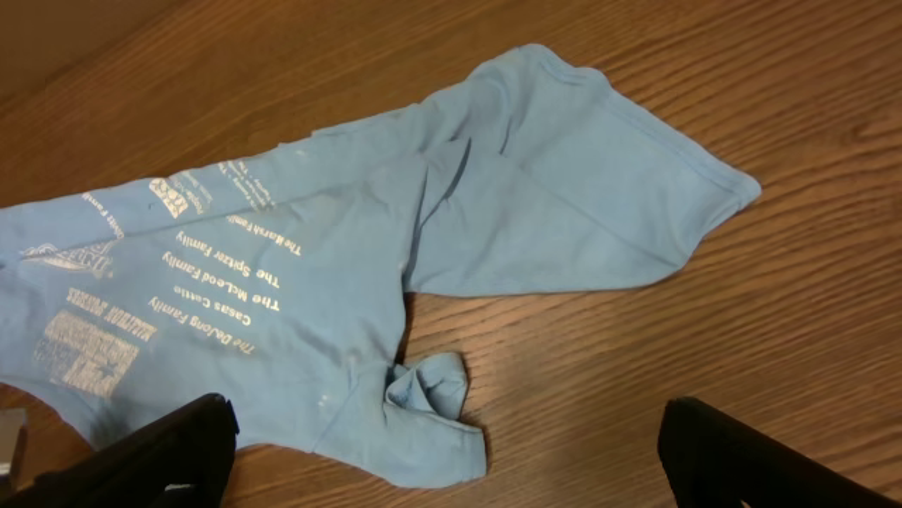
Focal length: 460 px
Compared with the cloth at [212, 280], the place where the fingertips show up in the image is lower.
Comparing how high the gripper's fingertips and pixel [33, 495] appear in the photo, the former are higher.
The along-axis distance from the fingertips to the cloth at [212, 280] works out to 25.8 cm.
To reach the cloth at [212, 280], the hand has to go left.
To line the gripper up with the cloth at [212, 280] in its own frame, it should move 19.5 cm to the left and 10.5 cm down.
